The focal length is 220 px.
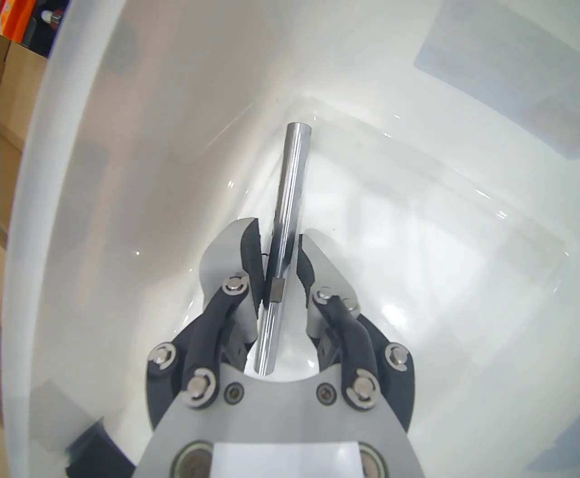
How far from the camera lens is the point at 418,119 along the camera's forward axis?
0.168 m

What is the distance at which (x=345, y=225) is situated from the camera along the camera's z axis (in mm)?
192

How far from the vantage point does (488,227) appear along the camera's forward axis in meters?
0.162

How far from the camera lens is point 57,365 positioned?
16.4 centimetres

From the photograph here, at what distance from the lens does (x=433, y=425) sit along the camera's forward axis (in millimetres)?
180

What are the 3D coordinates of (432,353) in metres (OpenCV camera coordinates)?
(0.131, 0.097, 0.181)

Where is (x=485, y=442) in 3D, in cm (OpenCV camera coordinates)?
(18.6, 18.3, 17.0)

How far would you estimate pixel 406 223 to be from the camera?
178 millimetres

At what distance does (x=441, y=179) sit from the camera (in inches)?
6.63

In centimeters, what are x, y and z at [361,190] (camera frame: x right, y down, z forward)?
(6.8, -4.4, 18.5)

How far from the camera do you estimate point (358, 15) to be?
6.40 inches

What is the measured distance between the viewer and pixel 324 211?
19.6 centimetres
